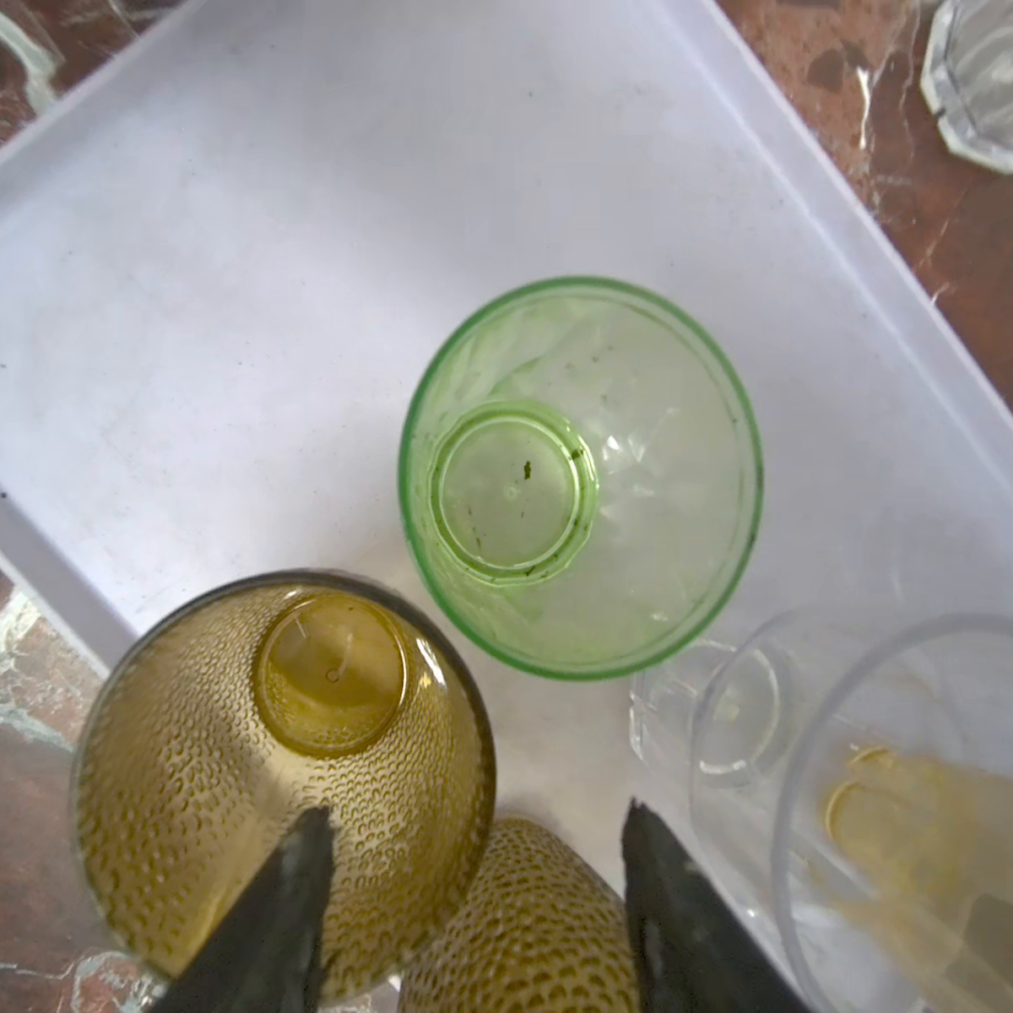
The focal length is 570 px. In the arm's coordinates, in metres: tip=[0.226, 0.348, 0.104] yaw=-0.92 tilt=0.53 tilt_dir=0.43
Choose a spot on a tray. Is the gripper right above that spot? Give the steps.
Tray: at (140, 335)
Spot straight below the gripper: (467, 802)
Error right in the image ~ -0.092 m
Error up in the image ~ 0.103 m
Image right, in the arm's axes = (cos(yaw), sin(yaw)) = (cos(-0.92), sin(-0.92)) = (0.606, -0.796)
Image up, in the arm's axes = (-sin(yaw), cos(yaw)) = (0.796, 0.606)
Move = error right * image right + error up * image up = -0.092 * (0.606, -0.796) + 0.103 * (0.796, 0.606) = (0.026, 0.136) m
New position = tip + move = (0.226, 0.348) + (0.026, 0.136) = (0.252, 0.484) m
Length of the move = sqrt(0.026**2 + 0.136**2) = 0.138 m
Lined up (within 0.02 m)? 0.138 >= 0.02, so no
